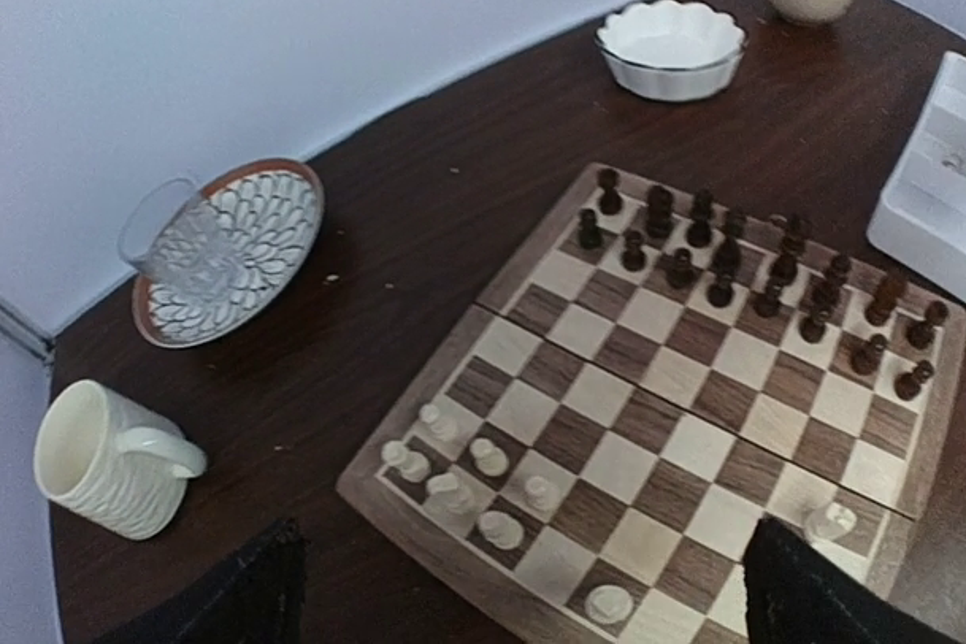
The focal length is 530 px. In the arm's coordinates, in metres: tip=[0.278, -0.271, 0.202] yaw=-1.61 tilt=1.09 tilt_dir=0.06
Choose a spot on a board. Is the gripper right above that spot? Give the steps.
Board: at (682, 421)
Spot straight below the gripper: (590, 598)
Offset right in the picture ~ 0.052 m
Offset up in the picture ~ 0.088 m
Picture right, in the arm's axes = (cos(yaw), sin(yaw)) = (cos(-1.61), sin(-1.61)) = (-0.039, -0.999)
Picture up, in the arm's axes = (-sin(yaw), cos(yaw)) = (0.999, -0.039)
Move = offset right * picture right + offset up * picture up = 0.052 * (-0.039, -0.999) + 0.088 * (0.999, -0.039) = (0.086, -0.055) m
New position = tip + move = (0.278, -0.271) + (0.086, -0.055) = (0.364, -0.326) m
Distance to move = sqrt(0.086**2 + (-0.055)**2) = 0.102 m
Lined up (within 0.02 m)? 0.102 >= 0.02, so no
